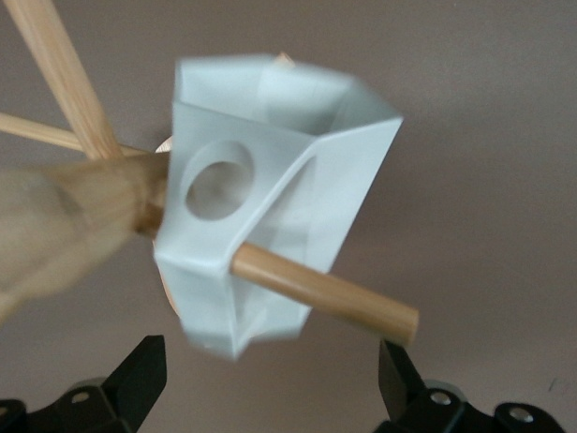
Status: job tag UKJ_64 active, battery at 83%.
Depth estimate for the white faceted cup at pixel x=273, y=199, please. (Unit: cm) Number only.
10.1
The point at x=564, y=253 is how far from the camera in cm? Number only.
41.0
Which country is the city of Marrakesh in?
Morocco
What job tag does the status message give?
The job tag is UKJ_64.
how far the white faceted cup at pixel x=273, y=199 from the point at x=118, y=31
(Unit: cm) Number only.
31.1
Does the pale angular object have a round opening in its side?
Yes, there is a round opening in its side.
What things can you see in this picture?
There is a pale faceted container with a round hole, a wooden stand with several rods, and two black gripper fingers in front of a plain greyish-brown surface.
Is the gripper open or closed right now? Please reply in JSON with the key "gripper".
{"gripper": "open"}
